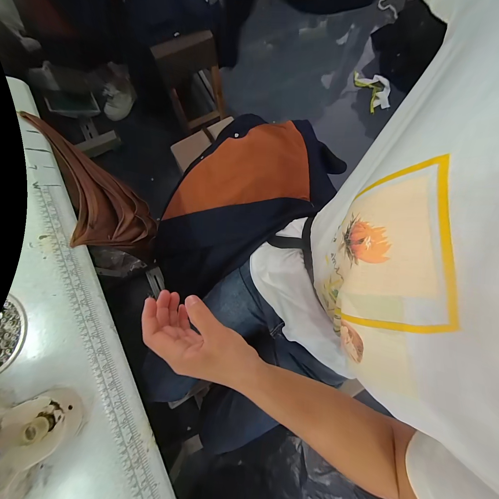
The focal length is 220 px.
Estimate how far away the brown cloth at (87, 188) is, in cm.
52.3
